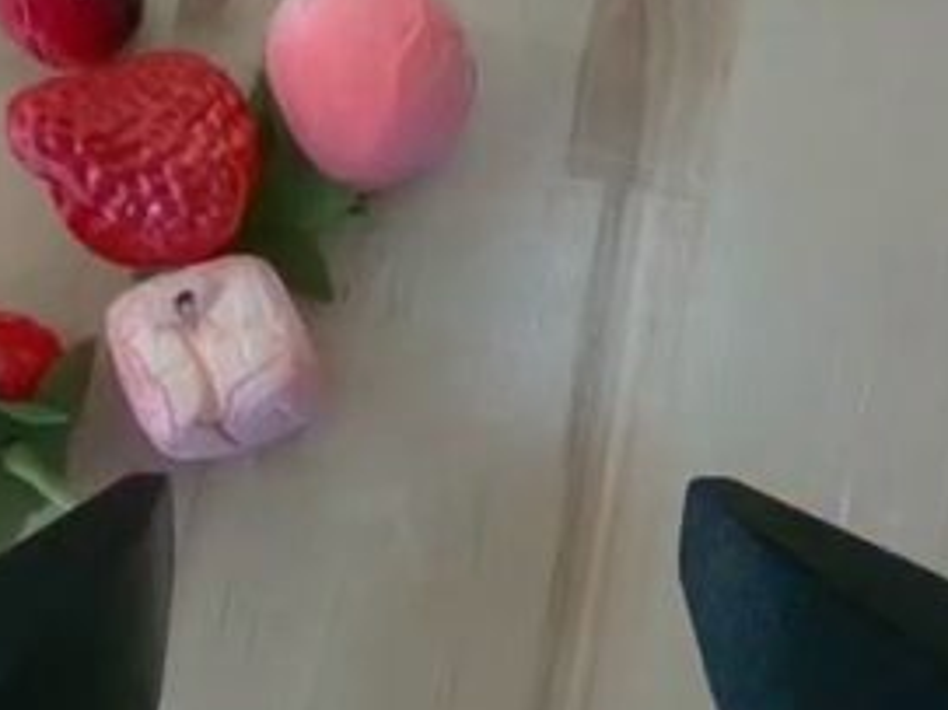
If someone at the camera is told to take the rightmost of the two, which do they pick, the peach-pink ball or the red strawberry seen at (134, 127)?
the peach-pink ball
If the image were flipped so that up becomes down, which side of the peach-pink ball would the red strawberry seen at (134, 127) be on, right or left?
left
